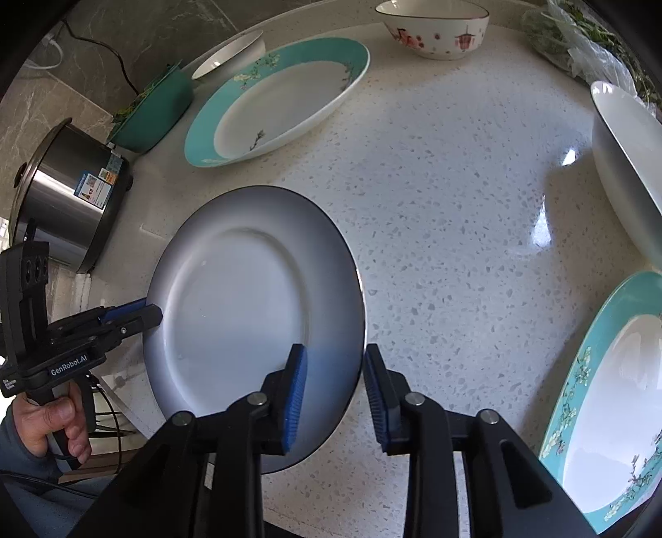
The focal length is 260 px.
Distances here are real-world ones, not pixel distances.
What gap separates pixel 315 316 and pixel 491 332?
94 millimetres

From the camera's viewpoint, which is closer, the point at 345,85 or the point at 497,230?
the point at 497,230

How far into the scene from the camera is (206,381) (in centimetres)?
16.1

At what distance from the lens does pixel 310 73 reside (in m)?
0.20

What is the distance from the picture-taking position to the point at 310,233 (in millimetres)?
142

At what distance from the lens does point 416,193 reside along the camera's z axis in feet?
0.46

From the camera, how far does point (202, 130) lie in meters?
0.22

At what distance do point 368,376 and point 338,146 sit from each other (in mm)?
155

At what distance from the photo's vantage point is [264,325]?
0.15 m

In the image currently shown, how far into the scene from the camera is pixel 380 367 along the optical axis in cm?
9.6

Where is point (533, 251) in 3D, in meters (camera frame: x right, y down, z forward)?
(0.113, -0.019, 0.108)

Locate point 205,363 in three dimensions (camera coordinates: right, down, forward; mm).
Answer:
(-92, 58, 164)

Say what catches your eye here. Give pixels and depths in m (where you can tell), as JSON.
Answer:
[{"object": "white bowl", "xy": [624, 165]}, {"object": "floral bowl", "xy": [435, 32]}, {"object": "teal-rimmed plate", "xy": [281, 103], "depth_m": 0.204}, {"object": "green basin", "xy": [157, 111], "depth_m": 0.291}]

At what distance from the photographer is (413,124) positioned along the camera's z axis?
0.15 meters

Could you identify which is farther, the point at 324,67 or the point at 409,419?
the point at 324,67

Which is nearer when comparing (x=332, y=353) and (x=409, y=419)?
(x=409, y=419)

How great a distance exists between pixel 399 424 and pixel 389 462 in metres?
0.07

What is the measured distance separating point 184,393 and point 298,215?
0.16 meters
